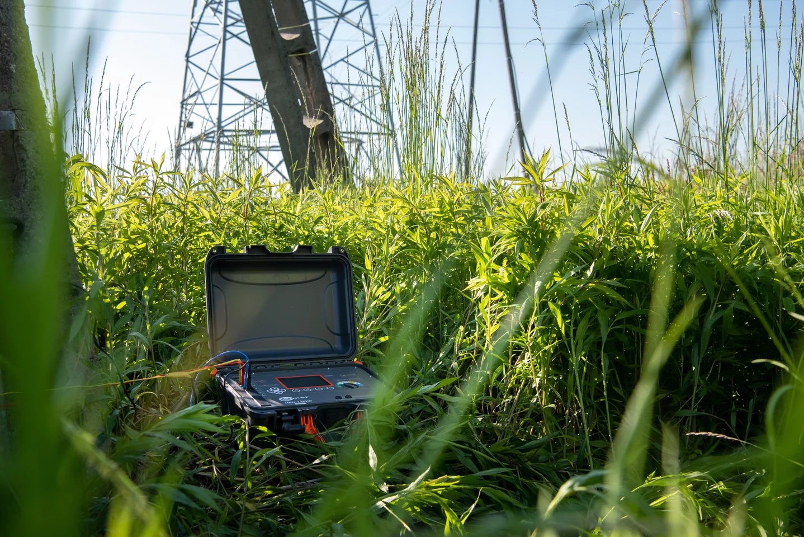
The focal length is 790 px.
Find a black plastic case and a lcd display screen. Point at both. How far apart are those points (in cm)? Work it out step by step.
Black plastic case: pixel (286, 335), depth ≈ 207.5 cm
Lcd display screen: pixel (304, 382), depth ≈ 186.7 cm
Offset across the image ≈ 11.7 cm
Depth offset = 207.5 - 186.7 = 20.8 cm
Distance = √(offset across the image² + depth offset²) = √(11.7² + 20.8²) = 23.9 cm
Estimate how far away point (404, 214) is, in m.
2.352
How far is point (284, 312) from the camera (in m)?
2.089
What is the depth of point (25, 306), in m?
0.786
